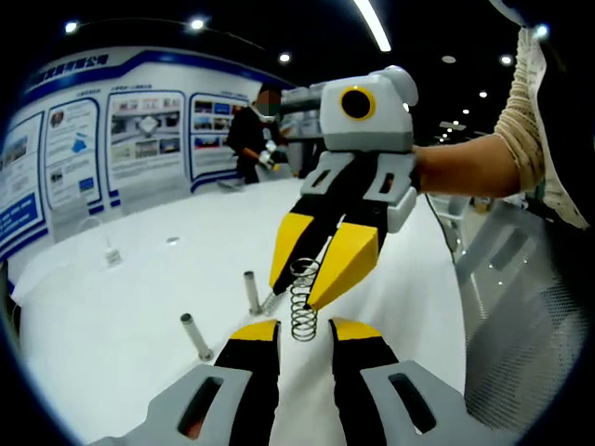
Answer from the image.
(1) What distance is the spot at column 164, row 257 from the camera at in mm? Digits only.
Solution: 337
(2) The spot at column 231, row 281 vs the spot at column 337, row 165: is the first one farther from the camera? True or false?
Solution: True.
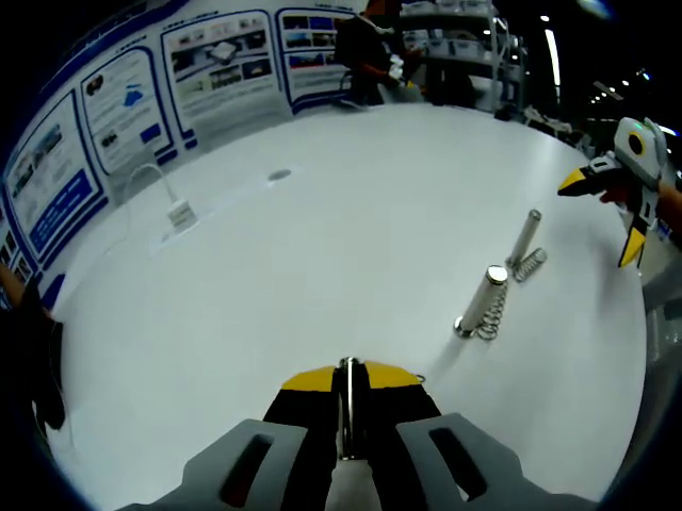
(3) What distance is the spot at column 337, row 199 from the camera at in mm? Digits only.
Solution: 267
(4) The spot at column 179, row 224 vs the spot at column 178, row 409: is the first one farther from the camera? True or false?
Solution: True.
